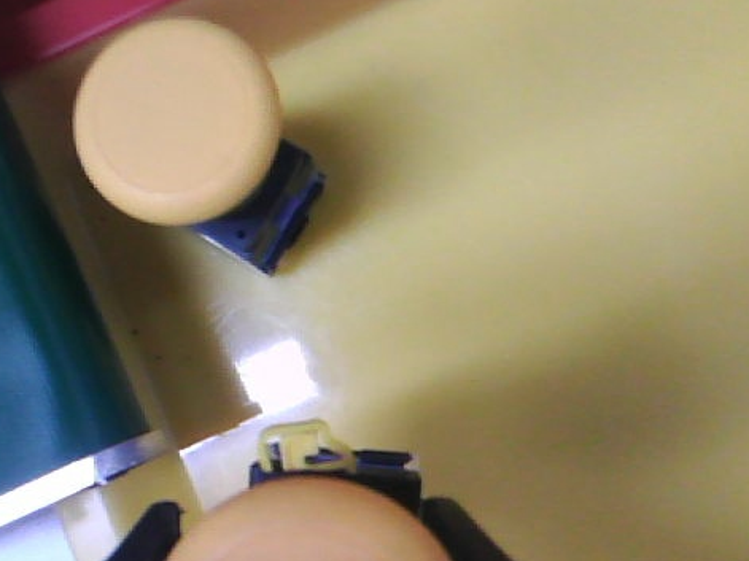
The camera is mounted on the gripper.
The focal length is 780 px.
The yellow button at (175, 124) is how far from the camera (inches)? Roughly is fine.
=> Around 6 in.
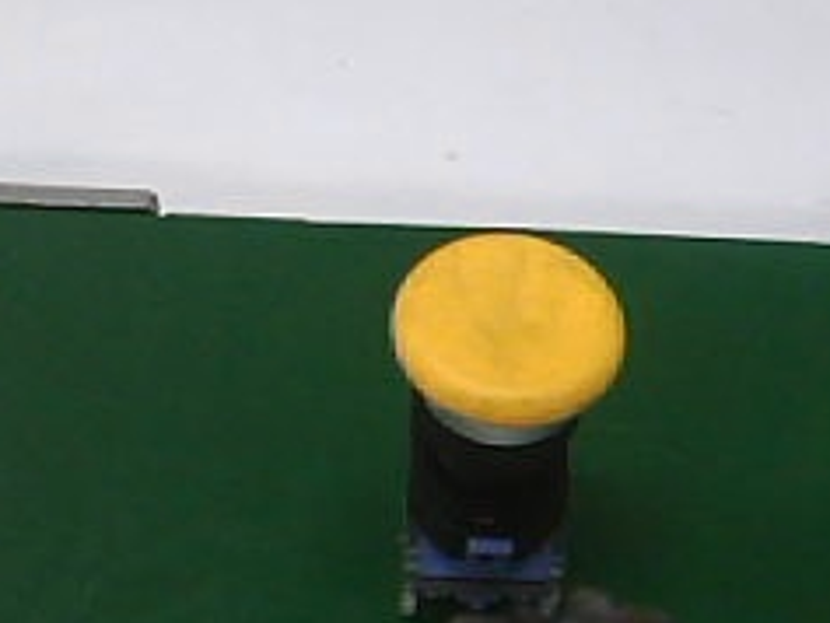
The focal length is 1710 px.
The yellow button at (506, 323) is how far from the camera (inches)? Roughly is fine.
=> Around 11 in.
